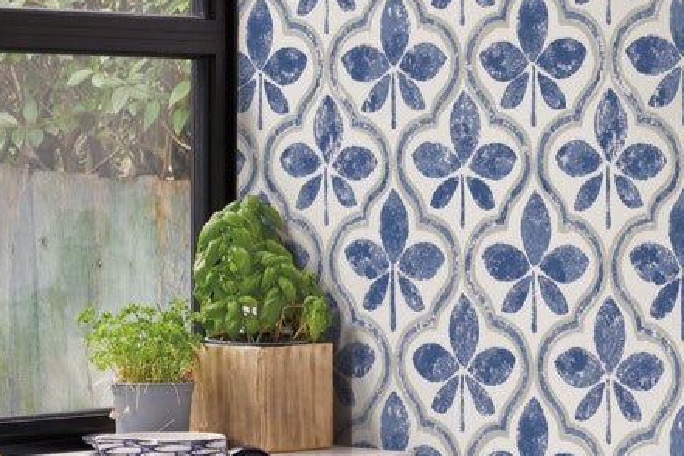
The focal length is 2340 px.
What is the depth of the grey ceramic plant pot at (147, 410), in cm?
294.7
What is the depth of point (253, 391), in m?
3.010
